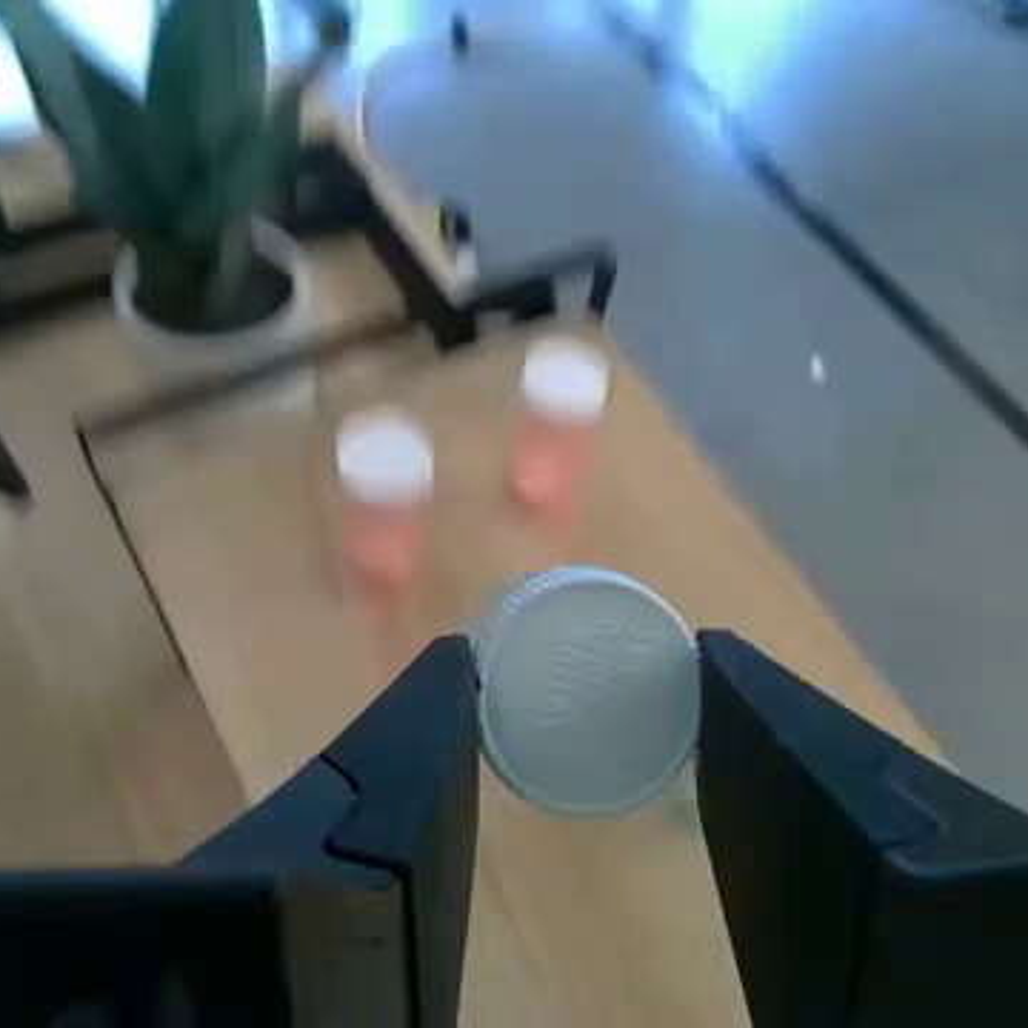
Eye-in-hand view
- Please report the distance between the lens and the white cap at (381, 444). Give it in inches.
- 10.3 inches.
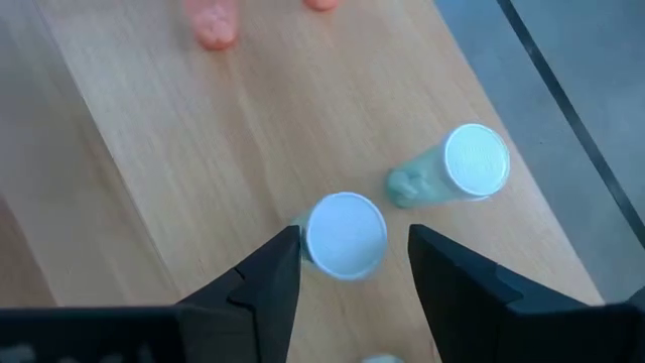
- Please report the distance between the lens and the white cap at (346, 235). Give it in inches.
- 3.9 inches.
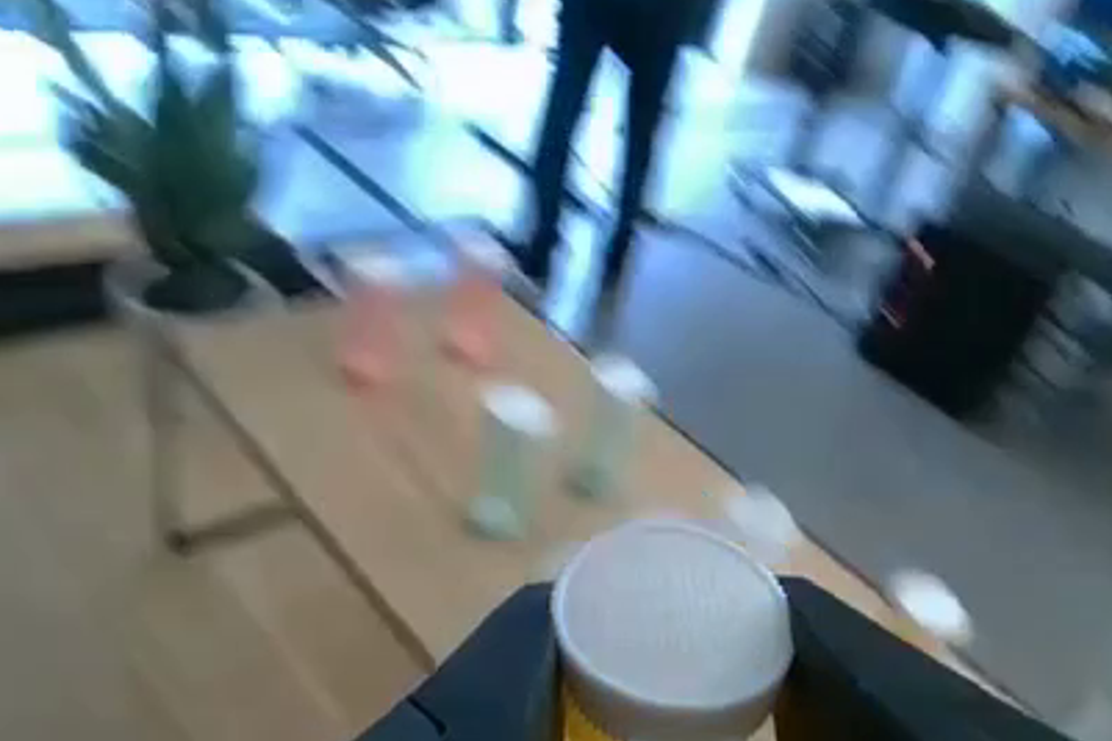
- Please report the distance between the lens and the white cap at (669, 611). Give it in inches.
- 3.8 inches.
